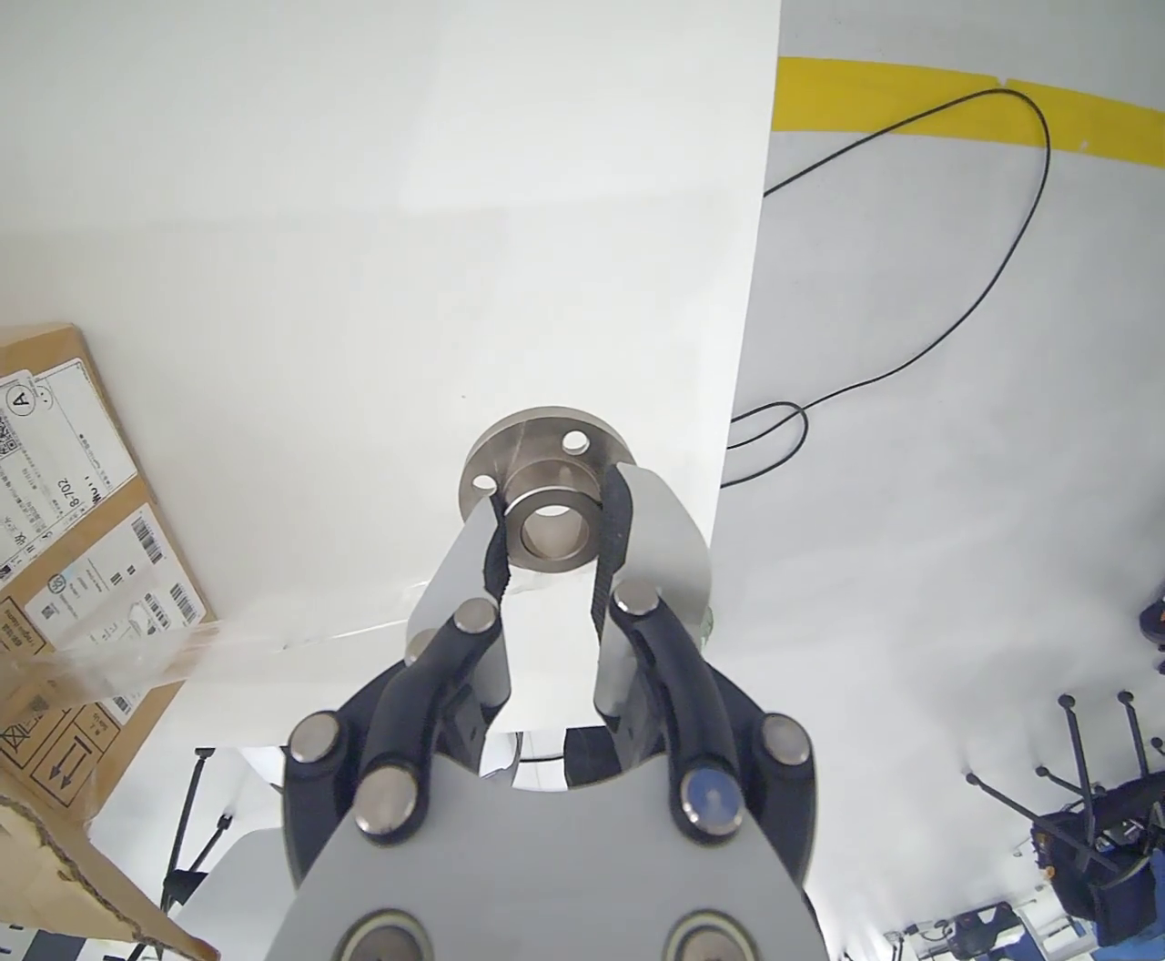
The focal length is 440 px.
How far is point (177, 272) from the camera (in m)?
0.216
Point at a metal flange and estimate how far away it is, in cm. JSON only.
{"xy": [548, 459], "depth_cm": 12.2}
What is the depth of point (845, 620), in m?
1.203
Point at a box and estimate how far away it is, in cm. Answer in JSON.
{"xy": [91, 561], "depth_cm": 23.1}
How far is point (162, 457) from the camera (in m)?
0.270
